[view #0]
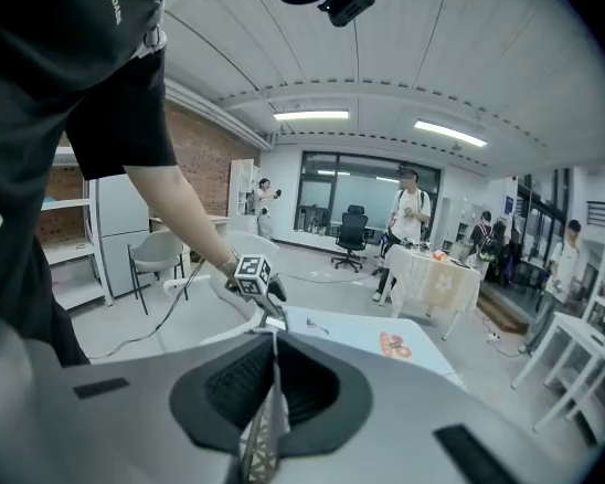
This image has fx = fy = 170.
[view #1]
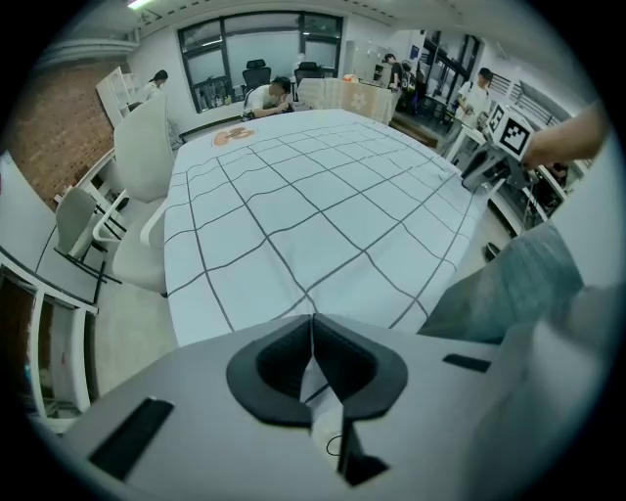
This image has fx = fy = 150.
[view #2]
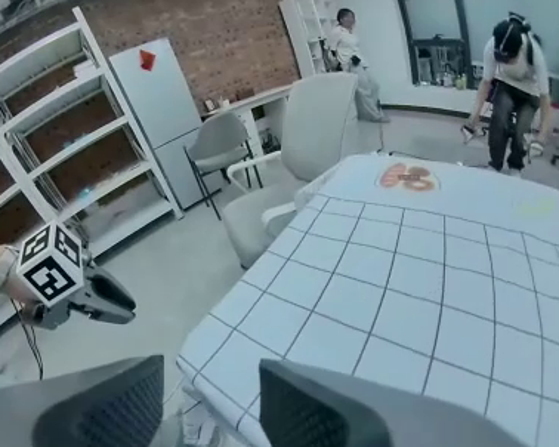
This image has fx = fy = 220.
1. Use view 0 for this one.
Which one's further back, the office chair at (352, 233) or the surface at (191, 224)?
Between the office chair at (352, 233) and the surface at (191, 224), the more distant from the lens is the office chair at (352, 233).
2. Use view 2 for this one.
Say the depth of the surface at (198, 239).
The distance between the camera and the surface at (198, 239) comes out to 168.6 cm.
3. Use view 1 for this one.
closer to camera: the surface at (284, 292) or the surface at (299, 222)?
Between the surface at (284, 292) and the surface at (299, 222), the one more in the foreground is the surface at (284, 292).
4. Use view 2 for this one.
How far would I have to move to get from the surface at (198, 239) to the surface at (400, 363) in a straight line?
distance from the surface at (198, 239) to the surface at (400, 363) is roughly 167.2 cm
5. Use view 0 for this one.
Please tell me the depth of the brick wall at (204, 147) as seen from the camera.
The camera is separated from the brick wall at (204, 147) by 238.5 cm.
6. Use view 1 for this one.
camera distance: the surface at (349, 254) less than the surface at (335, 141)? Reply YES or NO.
YES
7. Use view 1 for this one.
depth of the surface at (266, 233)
The estimated depth of the surface at (266, 233) from the camera is 14.3 cm.
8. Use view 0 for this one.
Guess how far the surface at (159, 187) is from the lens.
The camera depth at the surface at (159, 187) is 22.7 cm.
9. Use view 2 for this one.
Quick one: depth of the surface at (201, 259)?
Along the camera's viewing axis, the surface at (201, 259) is 147.7 cm out.
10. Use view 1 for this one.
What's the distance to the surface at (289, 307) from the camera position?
The surface at (289, 307) lies at roughly 10.6 cm from the camera.
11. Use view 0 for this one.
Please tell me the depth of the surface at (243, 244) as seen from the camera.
From the lens, the surface at (243, 244) is about 84.3 cm away.
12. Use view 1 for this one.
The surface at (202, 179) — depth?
The surface at (202, 179) lies at roughly 19.7 cm from the camera.
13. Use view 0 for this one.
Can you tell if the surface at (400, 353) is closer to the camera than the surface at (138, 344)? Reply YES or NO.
YES
